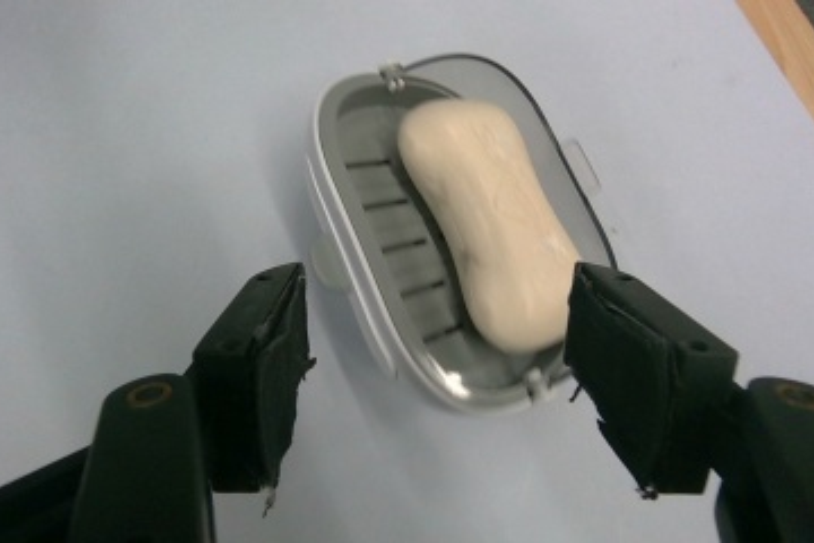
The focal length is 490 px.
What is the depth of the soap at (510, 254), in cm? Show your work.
True size ≈ 9.2 cm
Endpoints: (443, 99), (549, 344)
Size in pixels = √((549 - 443)² + (344 - 99)²) = 267 px
Distance from the camera = focal length × true size / size in pixels = 490 × 9.2 / 267 = 16.9 cm
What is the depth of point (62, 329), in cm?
19.3
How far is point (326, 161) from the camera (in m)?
0.164
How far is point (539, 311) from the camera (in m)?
0.157
